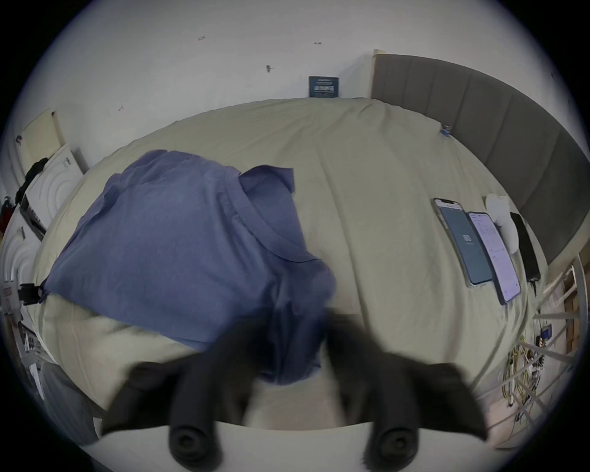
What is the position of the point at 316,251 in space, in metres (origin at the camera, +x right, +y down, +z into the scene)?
(0.021, 0.015, 0.171)

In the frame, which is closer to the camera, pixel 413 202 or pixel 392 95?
pixel 413 202

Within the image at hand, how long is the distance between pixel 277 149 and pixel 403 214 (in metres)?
0.24

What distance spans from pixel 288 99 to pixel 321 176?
2.352ft

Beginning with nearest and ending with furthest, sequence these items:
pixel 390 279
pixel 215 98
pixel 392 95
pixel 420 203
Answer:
1. pixel 390 279
2. pixel 420 203
3. pixel 392 95
4. pixel 215 98

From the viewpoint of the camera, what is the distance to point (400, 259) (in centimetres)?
16.1

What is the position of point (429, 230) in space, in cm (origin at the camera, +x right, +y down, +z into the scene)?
(17.2, -0.7, 18.1)

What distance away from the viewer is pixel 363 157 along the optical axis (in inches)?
10.79

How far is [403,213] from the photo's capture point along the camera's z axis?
0.650 ft

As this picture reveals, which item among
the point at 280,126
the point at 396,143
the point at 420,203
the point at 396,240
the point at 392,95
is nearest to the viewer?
the point at 396,240

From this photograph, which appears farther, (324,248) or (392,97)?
(392,97)

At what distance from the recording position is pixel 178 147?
36.3 cm

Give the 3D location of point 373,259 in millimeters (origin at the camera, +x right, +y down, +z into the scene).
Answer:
(79, 23, 163)

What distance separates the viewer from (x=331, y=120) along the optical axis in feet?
1.27

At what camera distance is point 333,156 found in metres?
0.28

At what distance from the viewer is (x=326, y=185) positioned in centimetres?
22.9

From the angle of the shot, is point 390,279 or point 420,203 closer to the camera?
point 390,279

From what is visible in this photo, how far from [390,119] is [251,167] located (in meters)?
0.47

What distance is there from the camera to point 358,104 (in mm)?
549

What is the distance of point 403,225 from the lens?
0.19 meters

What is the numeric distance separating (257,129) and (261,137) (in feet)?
0.19

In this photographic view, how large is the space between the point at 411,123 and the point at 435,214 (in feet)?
1.37

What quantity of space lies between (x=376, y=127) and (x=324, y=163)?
0.853 feet
